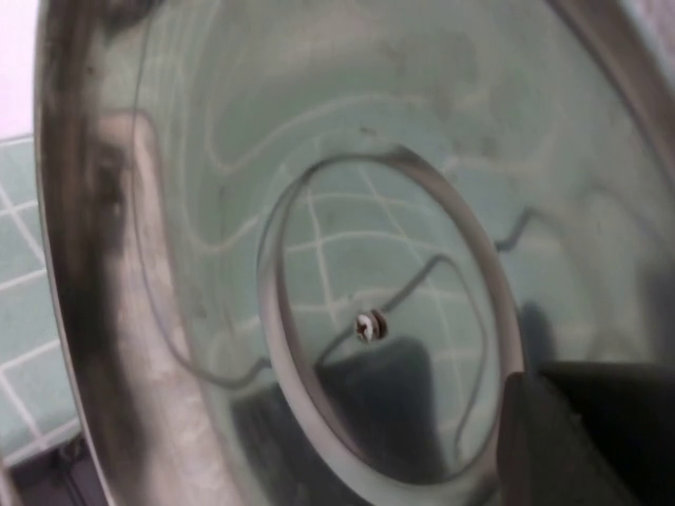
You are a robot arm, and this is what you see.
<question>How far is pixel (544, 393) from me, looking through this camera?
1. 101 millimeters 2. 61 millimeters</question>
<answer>1</answer>
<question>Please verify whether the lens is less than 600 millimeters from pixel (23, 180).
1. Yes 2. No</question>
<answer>1</answer>
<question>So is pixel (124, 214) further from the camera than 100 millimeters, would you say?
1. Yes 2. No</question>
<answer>1</answer>
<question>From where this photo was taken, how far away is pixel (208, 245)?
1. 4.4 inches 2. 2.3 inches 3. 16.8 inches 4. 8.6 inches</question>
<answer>4</answer>
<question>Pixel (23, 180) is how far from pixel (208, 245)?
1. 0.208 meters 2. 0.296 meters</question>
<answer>1</answer>
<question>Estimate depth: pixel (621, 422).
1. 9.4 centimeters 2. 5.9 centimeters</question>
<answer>1</answer>
